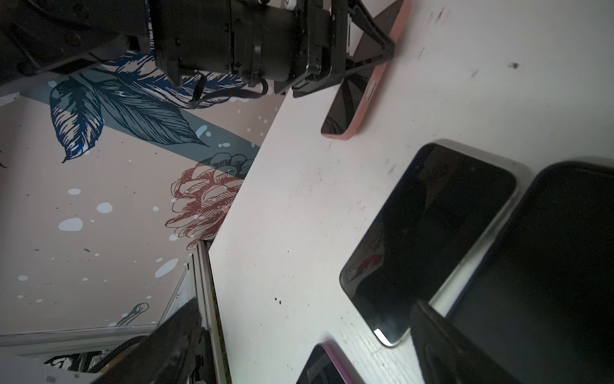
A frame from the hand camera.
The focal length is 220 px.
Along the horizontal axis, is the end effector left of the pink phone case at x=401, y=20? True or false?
True
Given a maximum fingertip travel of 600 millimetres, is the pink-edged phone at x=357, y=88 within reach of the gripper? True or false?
True
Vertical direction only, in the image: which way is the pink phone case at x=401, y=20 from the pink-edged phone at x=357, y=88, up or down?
Up
